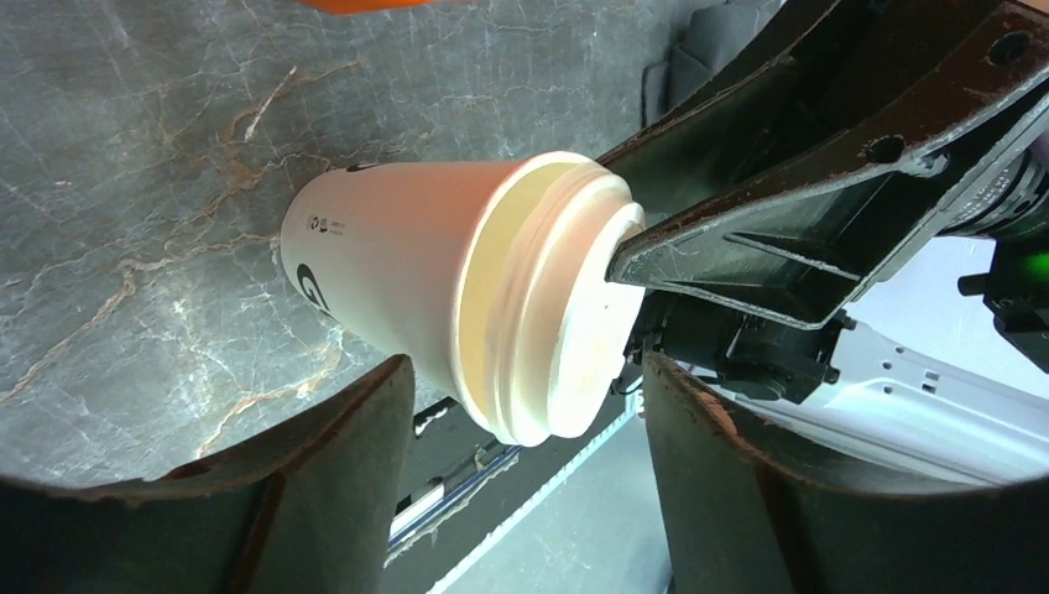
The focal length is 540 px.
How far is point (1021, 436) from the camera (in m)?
0.365
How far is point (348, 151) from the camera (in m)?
0.220
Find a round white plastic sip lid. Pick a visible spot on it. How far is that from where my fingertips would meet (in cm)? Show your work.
Where the fingertips would meet: pixel (526, 365), depth ≈ 14.9 cm
Round white plastic sip lid: pixel (562, 316), depth ≈ 13.7 cm
Forward = object depth - fingertip depth = 13.7 - 14.9 = -1.2 cm
Right of the fingertips ≈ 0.9 cm
Down from the fingertips ≈ -1.4 cm
Total distance = sqrt(forward^2 + right^2 + down^2) = sqrt((-1.2)^2 + 0.9^2 + (-1.4)^2) = 2.1 cm
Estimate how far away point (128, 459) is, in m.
0.181
